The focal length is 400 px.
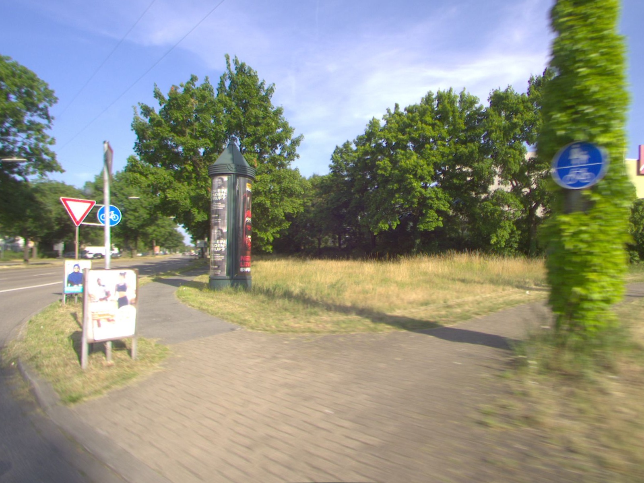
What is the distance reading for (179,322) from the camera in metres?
8.56

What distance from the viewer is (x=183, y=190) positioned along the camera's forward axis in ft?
69.7

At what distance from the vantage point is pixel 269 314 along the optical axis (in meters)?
9.07

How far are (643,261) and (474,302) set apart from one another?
23.1 metres

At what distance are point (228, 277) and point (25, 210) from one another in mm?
29154

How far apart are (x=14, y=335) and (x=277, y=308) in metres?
5.36

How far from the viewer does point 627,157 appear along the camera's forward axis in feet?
15.8

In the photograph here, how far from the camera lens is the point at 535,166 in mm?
30075

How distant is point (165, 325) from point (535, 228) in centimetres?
2687

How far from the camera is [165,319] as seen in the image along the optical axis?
894cm

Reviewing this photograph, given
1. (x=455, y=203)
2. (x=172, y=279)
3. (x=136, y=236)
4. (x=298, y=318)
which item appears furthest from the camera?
(x=136, y=236)

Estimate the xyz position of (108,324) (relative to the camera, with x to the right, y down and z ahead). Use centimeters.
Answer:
(-276, 103, 519)

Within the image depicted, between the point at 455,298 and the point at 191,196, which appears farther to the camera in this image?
the point at 191,196

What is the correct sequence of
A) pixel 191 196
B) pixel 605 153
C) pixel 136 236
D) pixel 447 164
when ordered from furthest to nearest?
pixel 136 236, pixel 447 164, pixel 191 196, pixel 605 153

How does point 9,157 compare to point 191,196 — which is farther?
point 9,157

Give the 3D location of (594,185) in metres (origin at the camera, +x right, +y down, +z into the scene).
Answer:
(3.40, -0.67, 4.86)

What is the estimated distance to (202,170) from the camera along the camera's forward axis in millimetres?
22147

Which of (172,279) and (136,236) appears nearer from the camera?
(172,279)

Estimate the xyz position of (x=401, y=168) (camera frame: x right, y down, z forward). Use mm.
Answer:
(5799, -5084, 28820)

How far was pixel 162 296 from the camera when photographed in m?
13.9

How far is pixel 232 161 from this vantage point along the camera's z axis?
14.2m

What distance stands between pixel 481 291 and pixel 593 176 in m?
8.12

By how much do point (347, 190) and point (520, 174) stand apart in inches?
649
